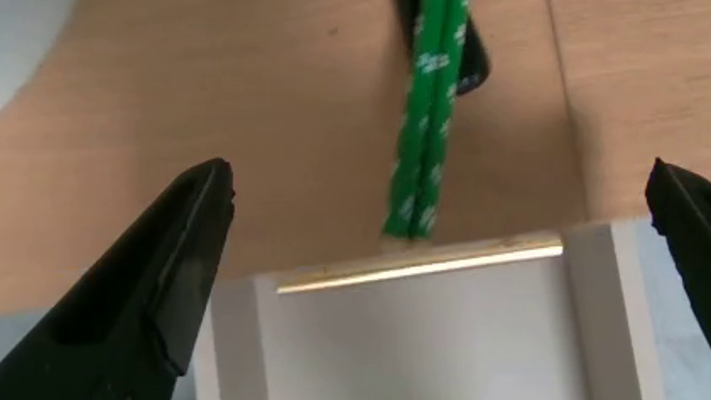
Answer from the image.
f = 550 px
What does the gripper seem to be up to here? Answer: It seems to be reaching towards the items on the wooden surface, though the exact task isn't clear.
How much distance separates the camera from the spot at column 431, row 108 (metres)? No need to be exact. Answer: 0.14 meters
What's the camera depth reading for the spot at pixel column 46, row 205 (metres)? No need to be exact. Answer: 0.16 meters
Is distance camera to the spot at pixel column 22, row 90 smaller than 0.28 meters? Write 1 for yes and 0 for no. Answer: 1
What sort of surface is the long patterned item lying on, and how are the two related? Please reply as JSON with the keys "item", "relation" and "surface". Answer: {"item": "long green and white patterned item", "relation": "on", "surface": "brown wooden-looking surface"}
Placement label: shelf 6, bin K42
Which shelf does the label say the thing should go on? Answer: The label says it should go on shelf 6.
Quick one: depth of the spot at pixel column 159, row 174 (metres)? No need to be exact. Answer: 0.16 meters
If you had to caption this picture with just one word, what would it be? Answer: Reaching
